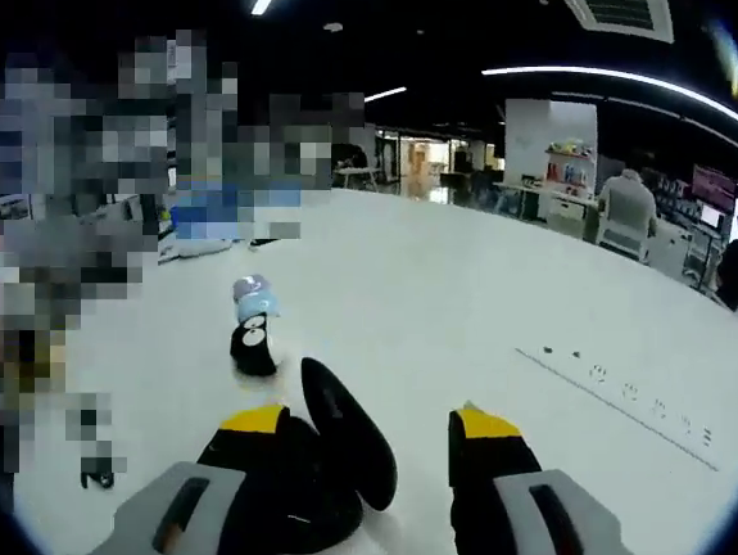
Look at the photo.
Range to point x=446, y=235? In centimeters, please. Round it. The depth is 59cm.
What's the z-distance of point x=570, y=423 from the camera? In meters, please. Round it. Depth: 0.14m.
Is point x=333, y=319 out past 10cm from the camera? yep
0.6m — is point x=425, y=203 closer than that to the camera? nope
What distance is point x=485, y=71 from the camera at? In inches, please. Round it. Roughly 120in.
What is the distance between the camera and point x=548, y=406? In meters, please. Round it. 0.16m from the camera.
